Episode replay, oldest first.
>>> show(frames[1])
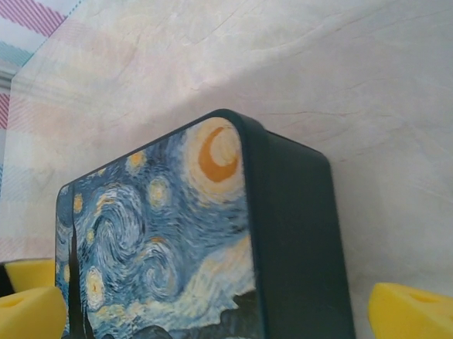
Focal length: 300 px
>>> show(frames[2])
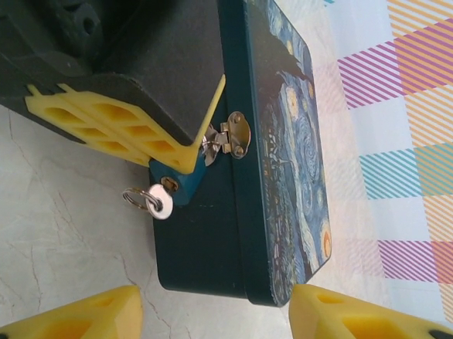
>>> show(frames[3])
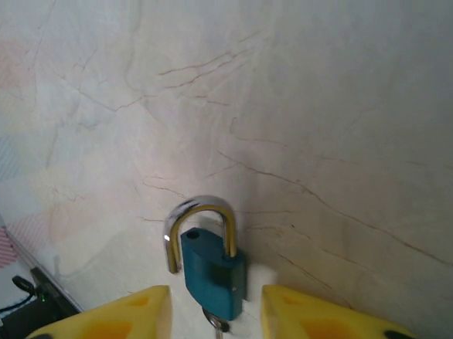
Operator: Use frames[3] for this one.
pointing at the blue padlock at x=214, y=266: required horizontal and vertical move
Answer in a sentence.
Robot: Slide 0 mm left and 8 mm up.
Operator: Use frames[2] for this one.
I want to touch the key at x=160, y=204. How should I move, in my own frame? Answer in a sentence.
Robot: Go 22 mm left, 10 mm up and 42 mm forward.
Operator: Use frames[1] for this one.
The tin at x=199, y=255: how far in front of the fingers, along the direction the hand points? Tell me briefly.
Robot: 22 mm ahead.
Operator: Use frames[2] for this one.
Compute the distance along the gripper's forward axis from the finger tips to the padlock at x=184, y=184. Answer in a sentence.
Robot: I'd say 50 mm.
